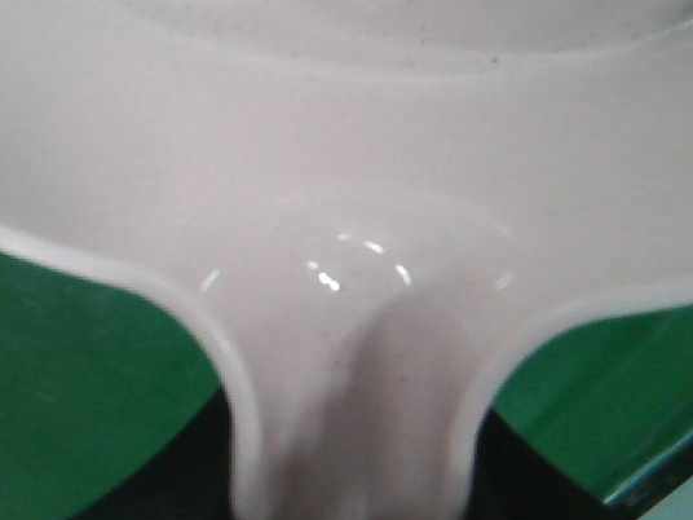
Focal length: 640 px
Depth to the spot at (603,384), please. 18.1 cm.
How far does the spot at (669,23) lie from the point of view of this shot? 12.0 cm.
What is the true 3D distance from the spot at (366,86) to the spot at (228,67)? 2.7 cm.
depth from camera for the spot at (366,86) 12.6 cm.
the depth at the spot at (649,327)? 17.2 cm.
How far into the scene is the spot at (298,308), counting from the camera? 11.2 cm.
